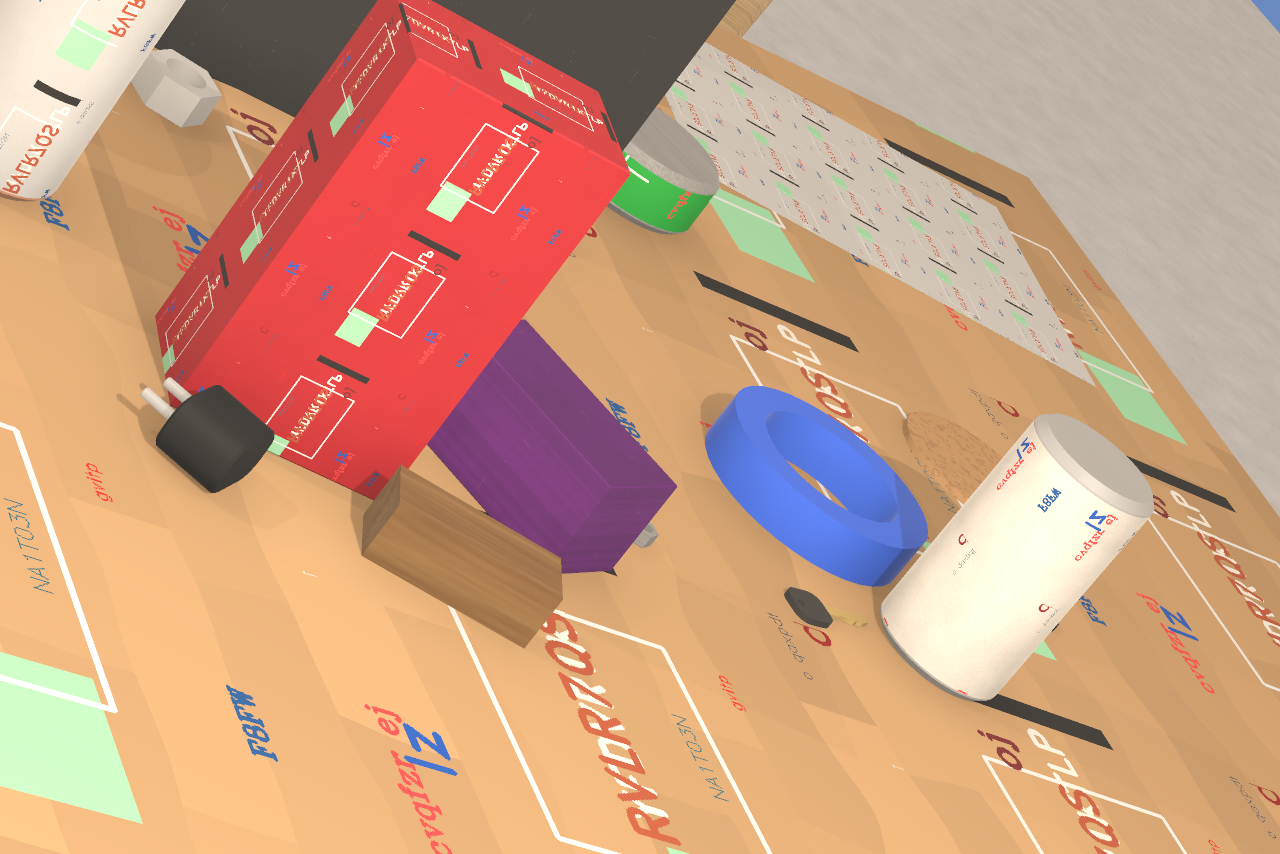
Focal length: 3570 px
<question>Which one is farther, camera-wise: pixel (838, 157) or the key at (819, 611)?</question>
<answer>pixel (838, 157)</answer>
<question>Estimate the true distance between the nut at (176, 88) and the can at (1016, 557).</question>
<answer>about 1.4 ft</answer>
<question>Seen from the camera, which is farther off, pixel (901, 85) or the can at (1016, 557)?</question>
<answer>pixel (901, 85)</answer>
